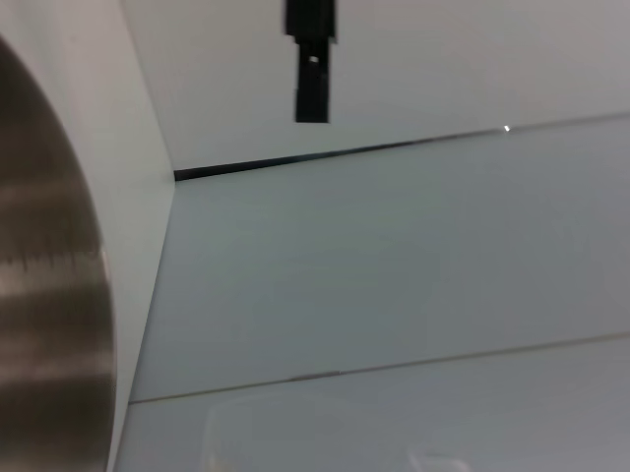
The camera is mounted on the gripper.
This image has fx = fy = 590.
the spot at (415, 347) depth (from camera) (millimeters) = 586
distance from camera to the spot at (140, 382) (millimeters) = 599
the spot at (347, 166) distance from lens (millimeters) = 871
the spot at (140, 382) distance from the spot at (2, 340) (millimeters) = 327
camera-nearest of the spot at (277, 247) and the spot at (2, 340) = spot at (2, 340)
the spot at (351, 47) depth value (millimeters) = 793
